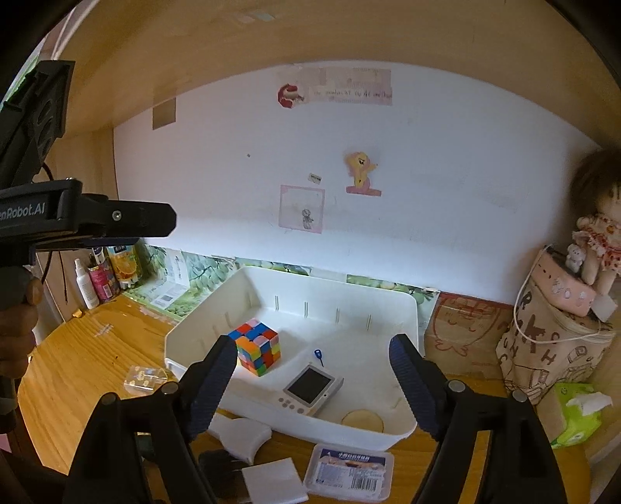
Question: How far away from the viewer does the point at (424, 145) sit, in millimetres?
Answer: 262 millimetres

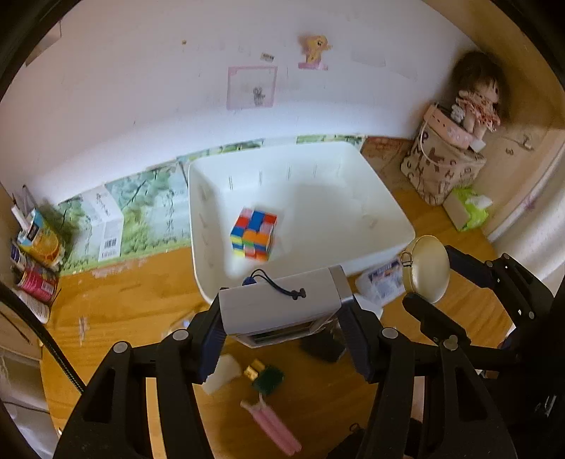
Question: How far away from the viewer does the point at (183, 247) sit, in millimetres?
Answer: 339 millimetres

